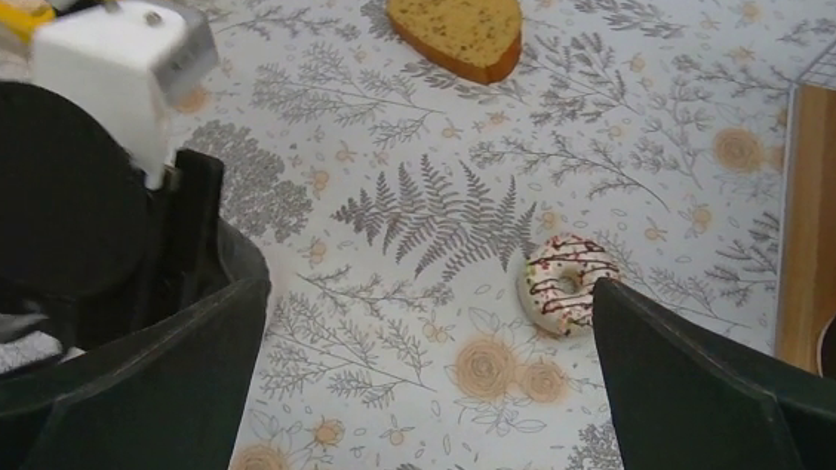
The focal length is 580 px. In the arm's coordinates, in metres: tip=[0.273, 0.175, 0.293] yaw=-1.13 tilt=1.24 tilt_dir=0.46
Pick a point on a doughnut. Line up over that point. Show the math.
Doughnut: at (561, 272)
Going straight down, the gripper lands at: (453, 390)
Error right in the picture ≈ 0.077 m
Error up in the picture ≈ 0.076 m
Picture right, in the arm's axes = (cos(yaw), sin(yaw)) = (cos(-1.13), sin(-1.13)) = (0.427, -0.904)
Picture up, in the arm's axes = (-sin(yaw), cos(yaw)) = (0.904, 0.427)
Move = error right × picture right + error up × picture up = 0.077 × (0.427, -0.904) + 0.076 × (0.904, 0.427) = (0.102, -0.037) m
Target = tip + move = (0.273, 0.175) + (0.102, -0.037) = (0.375, 0.138) m
Distance to move = √(0.102² + (-0.037)²) = 0.109 m
Lined up before moving (within 0.02 m)? 0.109 ≥ 0.02, so no
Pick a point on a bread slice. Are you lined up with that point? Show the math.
Bread slice: at (463, 20)
Going straight down, the gripper lands at: (453, 390)
Error right in the picture ≈ 0.012 m
Error up in the picture ≈ 0.292 m
Picture right, in the arm's axes = (cos(yaw), sin(yaw)) = (cos(-1.13), sin(-1.13)) = (0.427, -0.904)
Picture up, in the arm's axes = (-sin(yaw), cos(yaw)) = (0.904, 0.427)
Move = error right × picture right + error up × picture up = 0.012 × (0.427, -0.904) + 0.292 × (0.904, 0.427) = (0.269, 0.114) m
Target = tip + move = (0.273, 0.175) + (0.269, 0.114) = (0.542, 0.289) m
Distance to move = √(0.269² + 0.114²) = 0.292 m
Lined up (within 0.02 m)? 0.292 ≥ 0.02, so no
